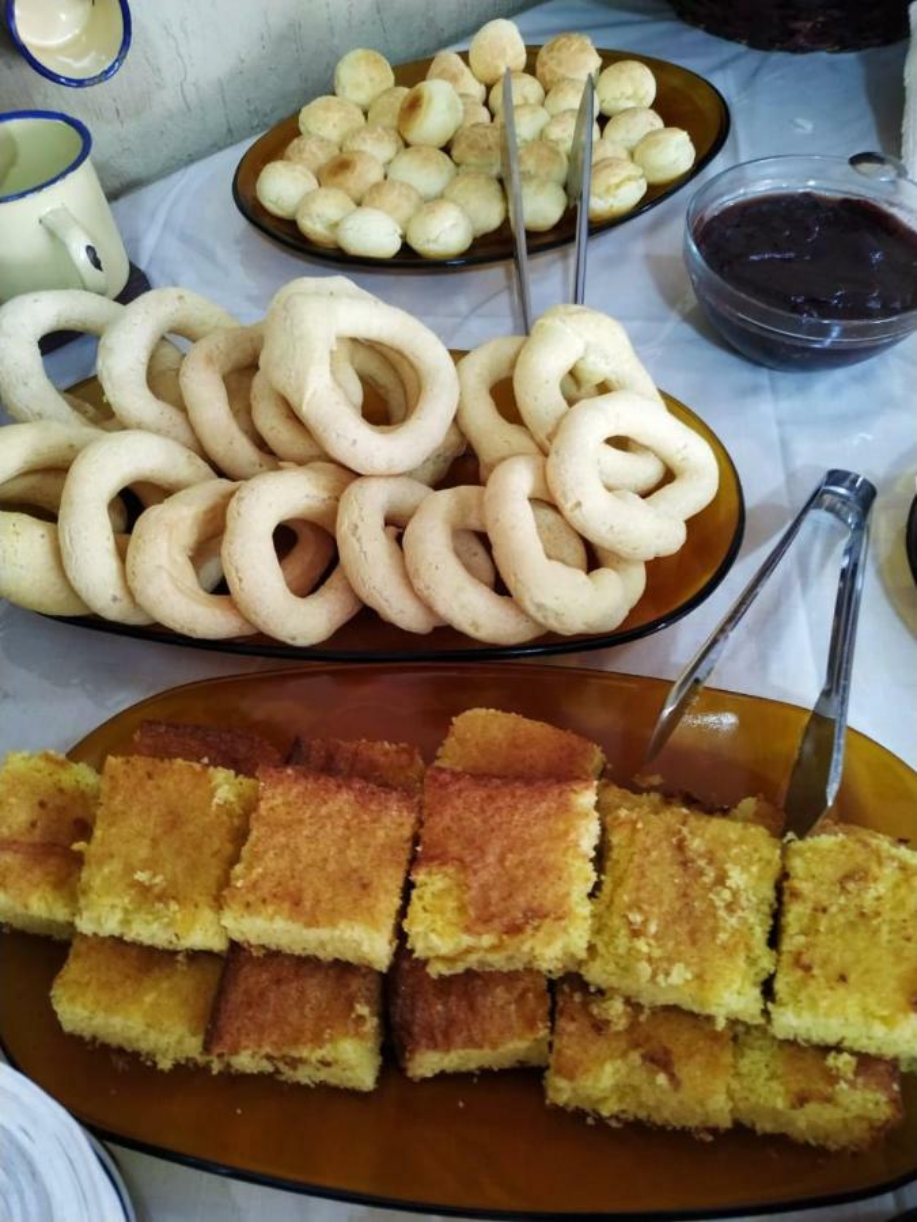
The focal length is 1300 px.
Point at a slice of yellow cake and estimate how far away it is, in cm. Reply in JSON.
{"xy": [684, 907], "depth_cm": 47.2}
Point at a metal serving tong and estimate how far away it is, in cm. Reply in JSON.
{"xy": [840, 656], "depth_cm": 53.3}
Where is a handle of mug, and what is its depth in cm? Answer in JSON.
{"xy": [78, 249], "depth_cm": 65.8}
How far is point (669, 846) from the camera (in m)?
0.484
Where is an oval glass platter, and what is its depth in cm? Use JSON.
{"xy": [455, 645], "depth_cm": 56.5}
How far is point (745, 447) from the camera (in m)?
0.678
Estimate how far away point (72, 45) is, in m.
0.714
